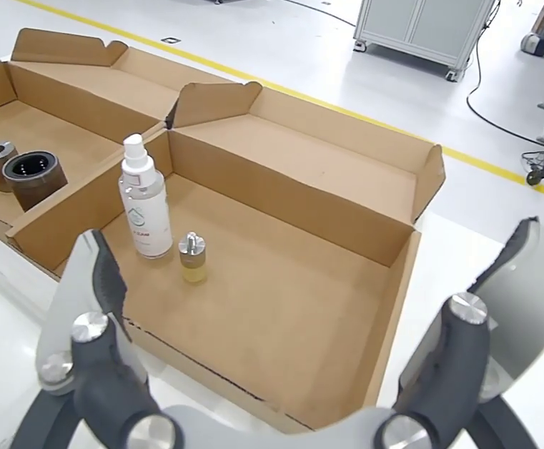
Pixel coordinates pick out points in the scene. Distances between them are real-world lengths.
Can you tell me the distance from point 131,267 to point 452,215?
53.55 inches

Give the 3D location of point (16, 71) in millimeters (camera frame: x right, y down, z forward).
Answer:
(-395, -236, 522)

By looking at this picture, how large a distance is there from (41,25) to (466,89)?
316.4 centimetres

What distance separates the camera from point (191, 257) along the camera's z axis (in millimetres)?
335

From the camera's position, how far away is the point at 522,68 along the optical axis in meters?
2.824

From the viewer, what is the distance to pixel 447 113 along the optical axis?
2.036 meters

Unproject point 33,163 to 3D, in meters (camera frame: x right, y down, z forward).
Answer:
(-0.258, -0.066, 0.375)

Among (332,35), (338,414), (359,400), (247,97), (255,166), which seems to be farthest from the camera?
(332,35)

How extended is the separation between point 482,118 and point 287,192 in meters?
2.200

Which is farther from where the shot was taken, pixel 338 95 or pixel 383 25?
pixel 383 25

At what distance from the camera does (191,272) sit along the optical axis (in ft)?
1.151

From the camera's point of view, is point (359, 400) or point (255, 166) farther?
point (255, 166)

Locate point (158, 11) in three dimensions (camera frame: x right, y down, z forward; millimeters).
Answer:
(-1021, -1885, 2949)

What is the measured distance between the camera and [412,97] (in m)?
2.133

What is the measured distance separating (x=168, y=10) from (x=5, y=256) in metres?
3.422

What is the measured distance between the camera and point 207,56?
2290mm

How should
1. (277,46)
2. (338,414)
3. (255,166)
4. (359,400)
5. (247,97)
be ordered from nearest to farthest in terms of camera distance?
(359,400), (338,414), (255,166), (247,97), (277,46)

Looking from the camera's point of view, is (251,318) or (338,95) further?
(338,95)

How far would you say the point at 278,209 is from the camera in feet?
1.362

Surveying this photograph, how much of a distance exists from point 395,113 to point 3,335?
204.9cm

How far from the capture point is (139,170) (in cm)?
30.0

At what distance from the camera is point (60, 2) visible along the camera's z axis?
2.925 meters

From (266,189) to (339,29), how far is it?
3.226 m
